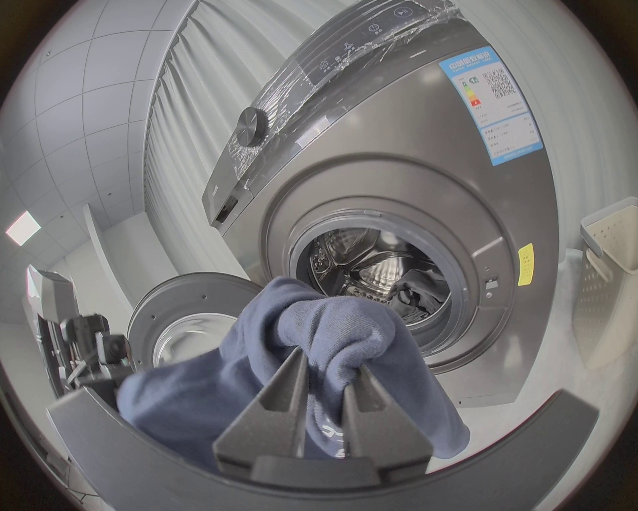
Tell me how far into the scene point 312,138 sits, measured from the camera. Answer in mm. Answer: 184 mm
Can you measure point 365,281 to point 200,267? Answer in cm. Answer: 222.8 cm
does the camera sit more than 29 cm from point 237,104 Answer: yes
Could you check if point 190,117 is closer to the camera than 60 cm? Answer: no
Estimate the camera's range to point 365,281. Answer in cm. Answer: 63.5 cm
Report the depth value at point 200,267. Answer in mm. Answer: 2007 mm
